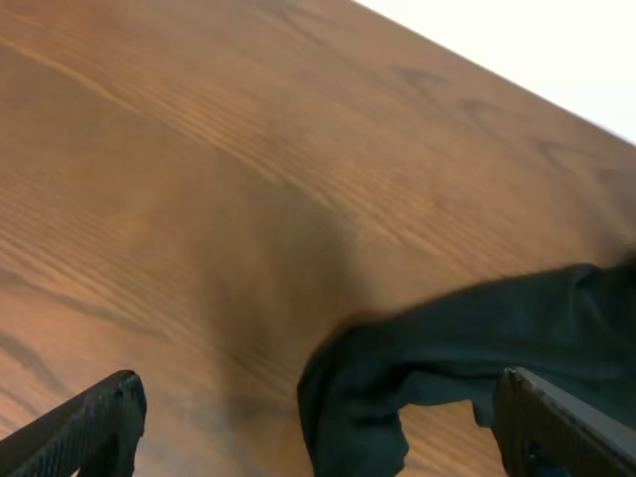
The forward offset of the black fabric at (602,329) from the gripper's fingertips along the gripper's axis is 26.4 centimetres.
In the photo, the black fabric at (602,329) is found to the right of the gripper.
